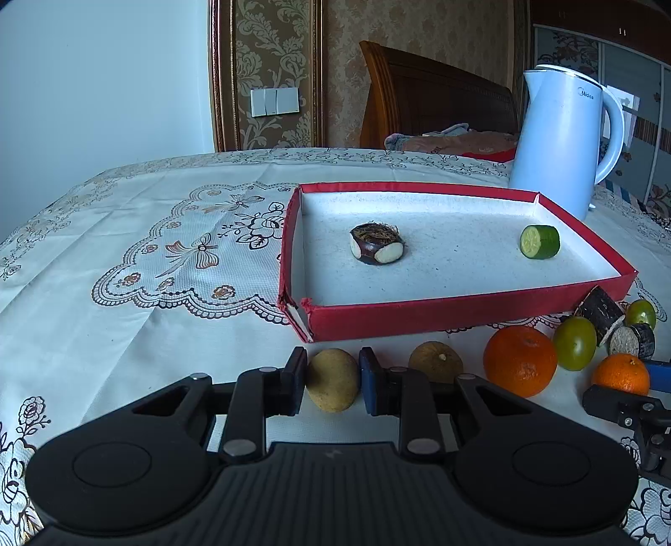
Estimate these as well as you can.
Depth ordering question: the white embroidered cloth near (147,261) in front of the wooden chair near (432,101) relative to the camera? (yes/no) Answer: yes
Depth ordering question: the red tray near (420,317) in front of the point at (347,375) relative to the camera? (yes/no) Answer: no
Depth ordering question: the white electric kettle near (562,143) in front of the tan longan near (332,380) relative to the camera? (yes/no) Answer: no
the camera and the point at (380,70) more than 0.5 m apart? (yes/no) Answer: yes
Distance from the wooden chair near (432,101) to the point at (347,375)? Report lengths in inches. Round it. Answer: 60 in
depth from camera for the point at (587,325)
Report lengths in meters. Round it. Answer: The point at (587,325) sits about 0.15 m away.
